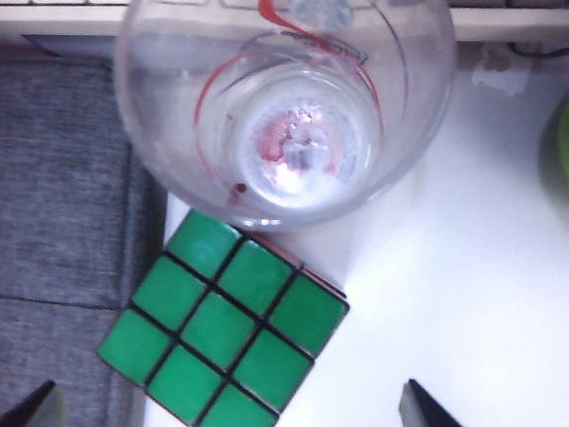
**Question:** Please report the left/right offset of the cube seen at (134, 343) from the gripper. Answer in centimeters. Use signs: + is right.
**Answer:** -4.4

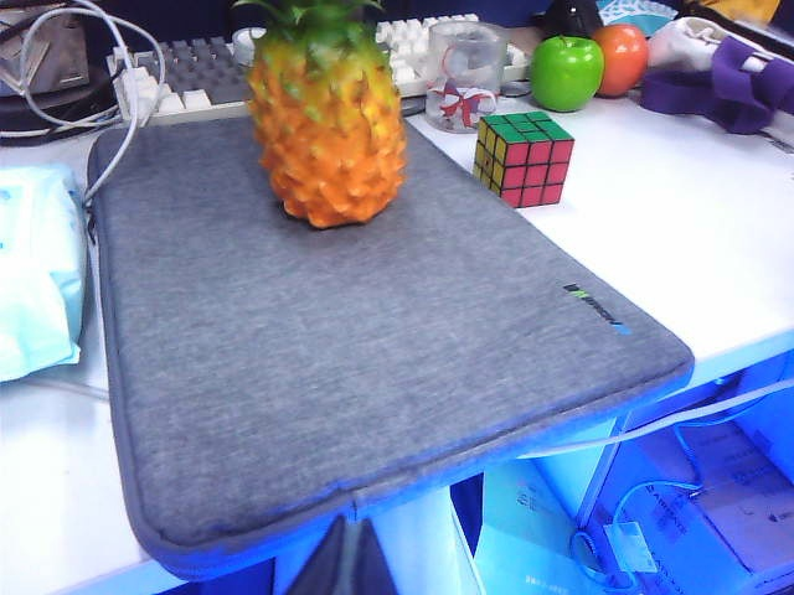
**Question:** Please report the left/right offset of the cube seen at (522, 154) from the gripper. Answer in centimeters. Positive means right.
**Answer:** 9.3

